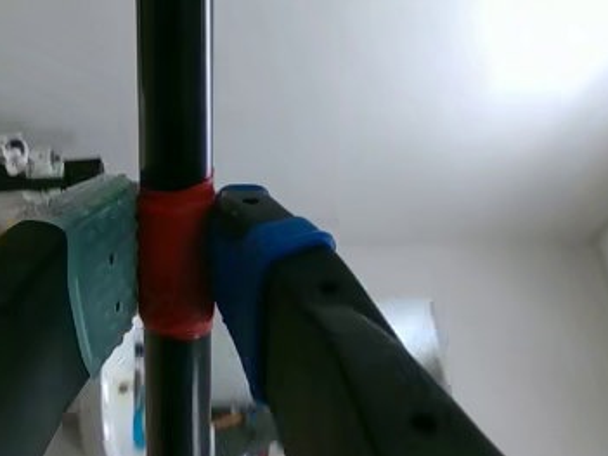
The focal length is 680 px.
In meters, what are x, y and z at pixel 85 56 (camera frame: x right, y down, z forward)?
(-0.512, -0.403, 1.532)

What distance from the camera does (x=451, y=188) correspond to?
86.47 inches

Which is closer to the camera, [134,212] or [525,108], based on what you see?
[134,212]

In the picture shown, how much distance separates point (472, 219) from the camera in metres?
2.38

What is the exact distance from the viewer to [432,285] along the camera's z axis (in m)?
2.49

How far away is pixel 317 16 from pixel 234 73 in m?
0.26

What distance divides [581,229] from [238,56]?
5.037 ft

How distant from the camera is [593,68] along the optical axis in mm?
1749

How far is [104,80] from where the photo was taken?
1611 millimetres

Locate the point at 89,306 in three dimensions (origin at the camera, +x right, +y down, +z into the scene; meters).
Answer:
(-0.033, 0.012, 0.102)

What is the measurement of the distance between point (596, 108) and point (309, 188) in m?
0.84

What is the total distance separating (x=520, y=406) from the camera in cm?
235.9

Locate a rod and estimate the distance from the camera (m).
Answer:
(174, 0), 0.104 m

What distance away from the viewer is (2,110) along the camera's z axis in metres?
1.66

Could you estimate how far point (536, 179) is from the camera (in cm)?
219.2

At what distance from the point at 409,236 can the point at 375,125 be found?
0.69 m

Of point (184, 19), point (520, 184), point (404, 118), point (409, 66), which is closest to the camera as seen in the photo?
point (184, 19)

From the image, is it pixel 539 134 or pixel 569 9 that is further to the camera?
pixel 539 134
